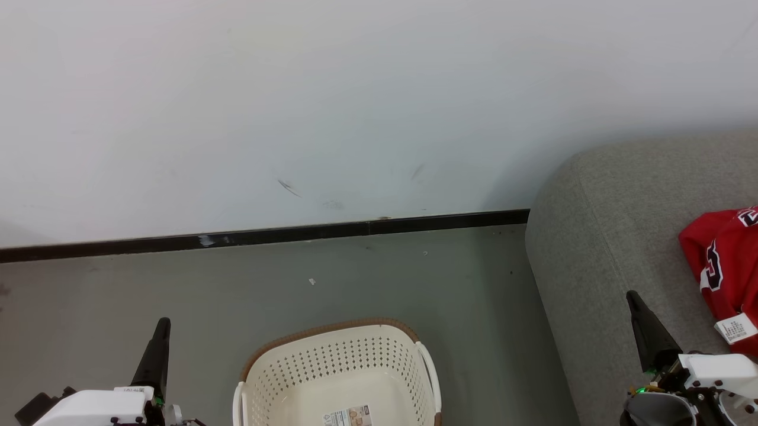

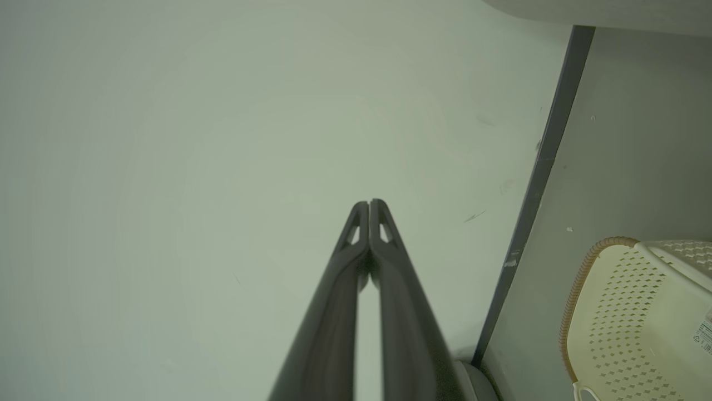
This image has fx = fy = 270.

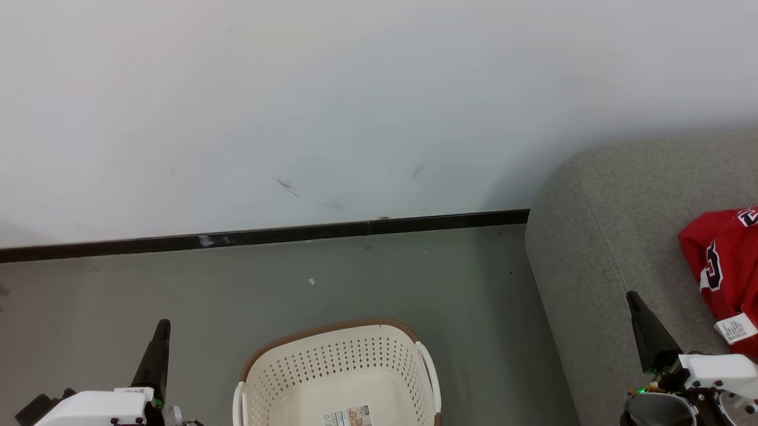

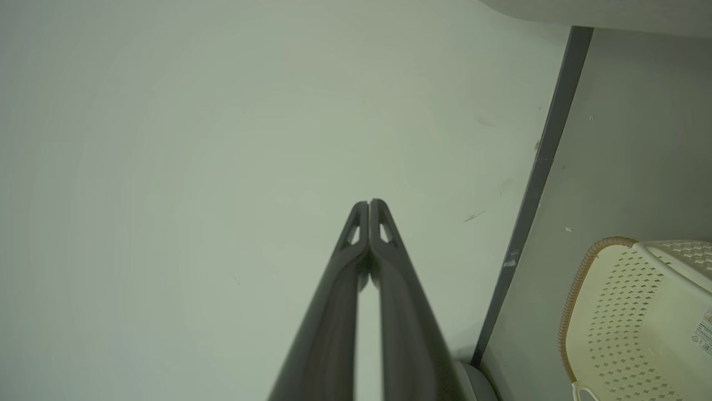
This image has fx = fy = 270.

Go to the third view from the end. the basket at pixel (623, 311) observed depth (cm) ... 41.8
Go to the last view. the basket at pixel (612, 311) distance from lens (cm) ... 41.9
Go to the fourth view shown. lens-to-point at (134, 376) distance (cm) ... 98.6
